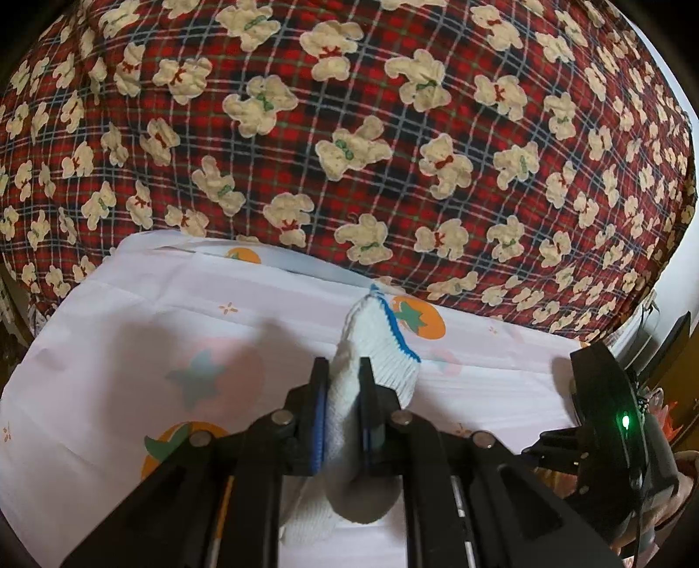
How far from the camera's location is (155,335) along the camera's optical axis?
0.202 m

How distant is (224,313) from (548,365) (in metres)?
0.529

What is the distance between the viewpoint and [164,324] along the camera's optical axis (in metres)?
0.216

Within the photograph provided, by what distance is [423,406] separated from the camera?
0.783 ft

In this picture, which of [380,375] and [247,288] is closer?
[380,375]

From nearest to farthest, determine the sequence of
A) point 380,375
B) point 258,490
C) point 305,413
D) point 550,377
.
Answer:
point 258,490, point 305,413, point 380,375, point 550,377

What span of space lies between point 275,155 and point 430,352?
288 mm

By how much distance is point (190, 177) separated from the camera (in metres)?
0.263

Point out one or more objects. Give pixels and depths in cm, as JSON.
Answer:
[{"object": "red plaid bear-print blanket", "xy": [349, 131], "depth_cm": 23.1}, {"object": "work glove", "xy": [375, 346], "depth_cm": 14.6}]

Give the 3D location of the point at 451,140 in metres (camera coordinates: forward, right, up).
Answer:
(0.235, 0.119, 0.172)

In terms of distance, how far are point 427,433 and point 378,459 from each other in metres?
0.017

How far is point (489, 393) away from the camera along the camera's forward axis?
27.9 cm

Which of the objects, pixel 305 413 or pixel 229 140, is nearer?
pixel 305 413

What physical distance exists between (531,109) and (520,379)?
36.9 centimetres

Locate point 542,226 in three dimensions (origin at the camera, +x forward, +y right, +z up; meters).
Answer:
(0.301, 0.295, 0.106)

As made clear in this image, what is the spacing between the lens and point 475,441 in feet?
0.210

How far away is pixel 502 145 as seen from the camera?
23.4 centimetres

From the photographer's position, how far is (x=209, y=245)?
325mm
